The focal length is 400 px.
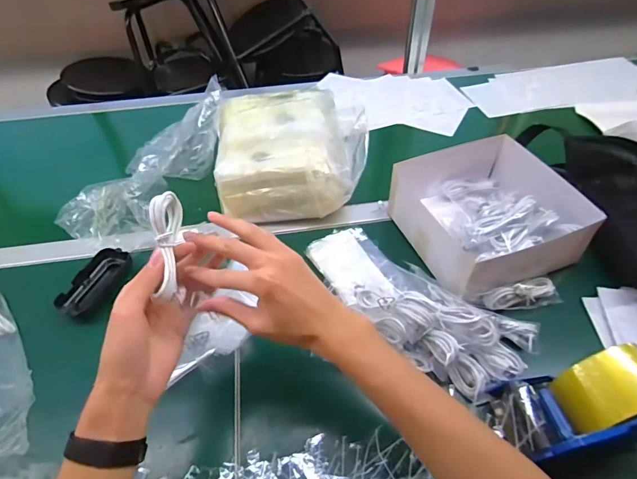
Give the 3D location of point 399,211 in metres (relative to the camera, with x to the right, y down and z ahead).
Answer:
(0.123, -0.042, 0.599)

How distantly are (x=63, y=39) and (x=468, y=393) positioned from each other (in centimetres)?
226.2

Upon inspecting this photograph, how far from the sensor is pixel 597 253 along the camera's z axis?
1.793 feet

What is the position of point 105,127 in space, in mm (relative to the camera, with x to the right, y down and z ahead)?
(-1097, -575, 2049)

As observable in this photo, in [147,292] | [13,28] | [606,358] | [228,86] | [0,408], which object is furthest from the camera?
[13,28]

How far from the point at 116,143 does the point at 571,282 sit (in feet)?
7.156

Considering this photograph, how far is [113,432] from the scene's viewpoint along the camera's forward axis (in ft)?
1.044

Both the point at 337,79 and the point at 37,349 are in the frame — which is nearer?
the point at 37,349

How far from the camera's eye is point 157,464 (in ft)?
1.355

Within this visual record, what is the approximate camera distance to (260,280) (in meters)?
0.342

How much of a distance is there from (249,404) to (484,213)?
0.410 metres

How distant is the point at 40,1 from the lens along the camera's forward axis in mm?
1785

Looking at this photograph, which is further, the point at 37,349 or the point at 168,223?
the point at 37,349

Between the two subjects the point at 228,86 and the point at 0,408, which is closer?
the point at 0,408

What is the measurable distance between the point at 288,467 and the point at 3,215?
8.041 feet

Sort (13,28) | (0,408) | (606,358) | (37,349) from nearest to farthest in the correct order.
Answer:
(606,358)
(0,408)
(37,349)
(13,28)

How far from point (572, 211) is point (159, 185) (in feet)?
2.024

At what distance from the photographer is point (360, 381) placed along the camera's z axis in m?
0.350

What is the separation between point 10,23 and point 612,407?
2.439 meters

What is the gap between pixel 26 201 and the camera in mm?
2194

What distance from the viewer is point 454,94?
0.897 m

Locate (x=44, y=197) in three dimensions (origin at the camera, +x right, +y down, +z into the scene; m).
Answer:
(-1.523, -0.231, 2.207)

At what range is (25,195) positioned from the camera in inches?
85.70
